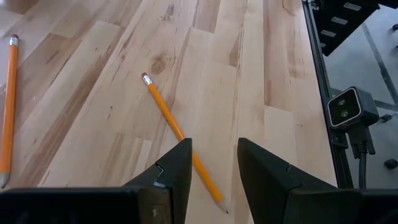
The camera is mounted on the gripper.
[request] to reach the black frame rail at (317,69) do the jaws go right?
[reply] Yep
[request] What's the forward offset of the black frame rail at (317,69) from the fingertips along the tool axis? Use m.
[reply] 0.253
